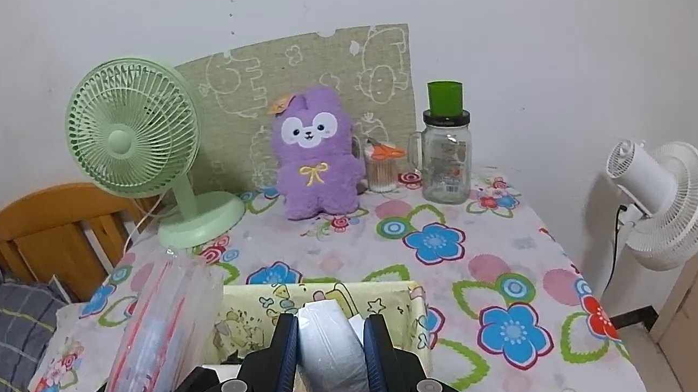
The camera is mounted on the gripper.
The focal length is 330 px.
If a cursor that belongs on the green fan sat on the purple plush toy instead, which way would it be off, right or left?
right
Which appears later when sweeping across the photo from right to left, the purple plush toy or the green fan?
the green fan
